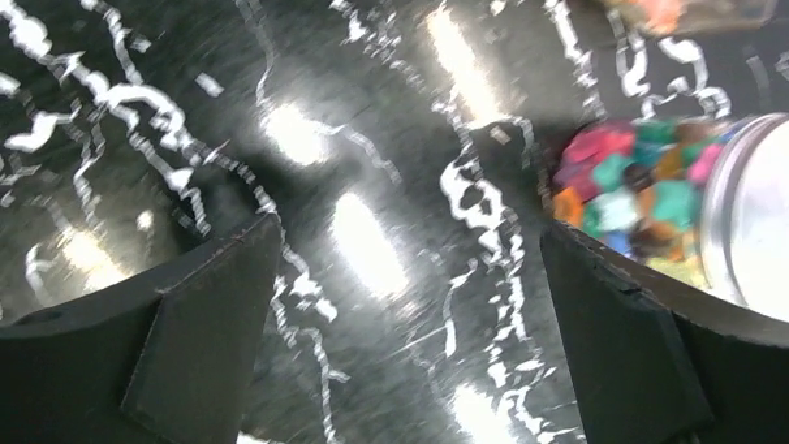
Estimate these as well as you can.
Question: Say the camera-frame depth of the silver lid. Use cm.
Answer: Approx. 19.2 centimeters

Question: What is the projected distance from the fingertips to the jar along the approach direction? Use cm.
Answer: Approx. 3.3 centimeters

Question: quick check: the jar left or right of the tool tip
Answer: Right

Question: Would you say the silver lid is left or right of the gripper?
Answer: Right

